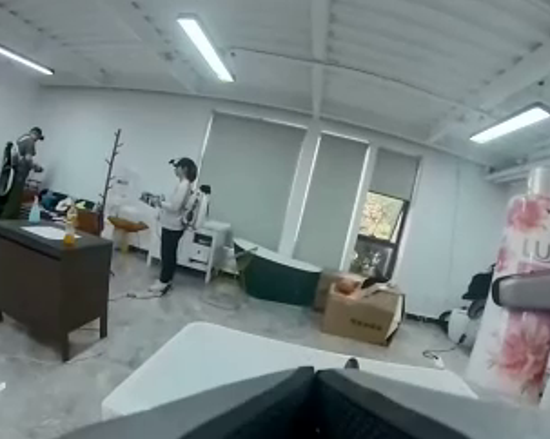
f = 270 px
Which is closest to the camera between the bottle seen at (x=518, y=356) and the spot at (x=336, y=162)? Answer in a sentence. Looking at the bottle seen at (x=518, y=356) and the spot at (x=336, y=162), the camera sits closer to the bottle seen at (x=518, y=356).
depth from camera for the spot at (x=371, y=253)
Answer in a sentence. The spot at (x=371, y=253) appears at a camera distance of 4.40 metres.
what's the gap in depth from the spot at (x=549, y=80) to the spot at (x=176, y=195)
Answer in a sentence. With the spot at (x=549, y=80) set to zero depth, the spot at (x=176, y=195) sits at 1.53 metres.
